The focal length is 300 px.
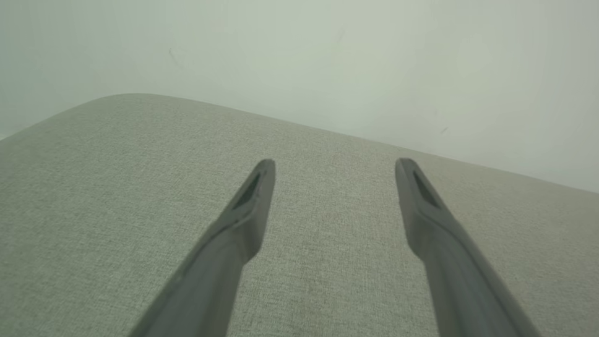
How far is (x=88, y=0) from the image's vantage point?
0.585 meters

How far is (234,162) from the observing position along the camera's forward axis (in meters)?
0.345

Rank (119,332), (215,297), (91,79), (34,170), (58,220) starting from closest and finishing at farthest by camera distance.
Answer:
(215,297)
(119,332)
(58,220)
(34,170)
(91,79)

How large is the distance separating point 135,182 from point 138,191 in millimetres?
16

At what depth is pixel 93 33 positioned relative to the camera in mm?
615

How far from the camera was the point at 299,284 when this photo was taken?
225mm

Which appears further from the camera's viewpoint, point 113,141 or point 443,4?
point 443,4

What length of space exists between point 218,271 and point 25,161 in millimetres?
344

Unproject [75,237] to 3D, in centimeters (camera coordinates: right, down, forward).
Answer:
(-16.6, 5.2, 23.5)

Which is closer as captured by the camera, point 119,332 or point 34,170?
point 119,332

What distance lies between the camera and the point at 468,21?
1.668 ft

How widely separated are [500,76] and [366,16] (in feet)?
0.970

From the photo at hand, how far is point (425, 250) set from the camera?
0.078 metres

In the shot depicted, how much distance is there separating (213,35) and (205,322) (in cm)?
61.7

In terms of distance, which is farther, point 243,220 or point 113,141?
point 113,141

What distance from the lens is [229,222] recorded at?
0.270 ft

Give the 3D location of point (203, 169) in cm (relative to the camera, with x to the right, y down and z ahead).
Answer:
(-10.0, 0.0, 32.4)

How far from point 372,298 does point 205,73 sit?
556mm

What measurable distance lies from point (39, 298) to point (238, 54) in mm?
509

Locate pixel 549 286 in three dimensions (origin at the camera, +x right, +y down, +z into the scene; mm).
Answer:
(231, 111, 250)

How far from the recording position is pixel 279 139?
0.416 meters

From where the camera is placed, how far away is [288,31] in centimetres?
56.5

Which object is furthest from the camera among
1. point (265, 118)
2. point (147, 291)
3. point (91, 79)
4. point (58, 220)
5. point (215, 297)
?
point (91, 79)
